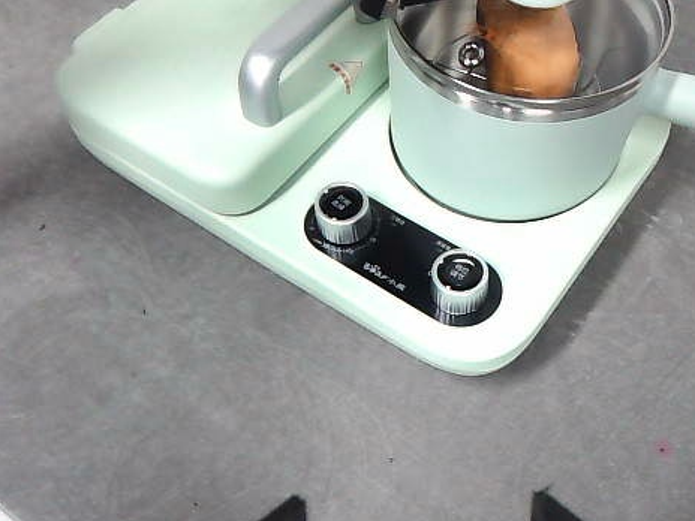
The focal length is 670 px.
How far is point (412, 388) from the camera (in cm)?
43.1
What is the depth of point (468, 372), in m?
0.394
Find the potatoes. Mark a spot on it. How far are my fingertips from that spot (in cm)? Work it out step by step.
Where the fingertips would meet: at (421, 517), depth ≈ 12.3 cm
Potatoes: at (529, 48), depth ≈ 36.8 cm
Ahead = object depth - fingertip depth = 36.8 - 12.3 = 24.5 cm
Right of the fingertips ≈ 6.0 cm
Down from the fingertips ≈ -19.6 cm
Distance = √(ahead² + right² + down²) = √(24.5² + 6.0² + (-19.6)²) = 31.9 cm
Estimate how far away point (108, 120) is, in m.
0.419
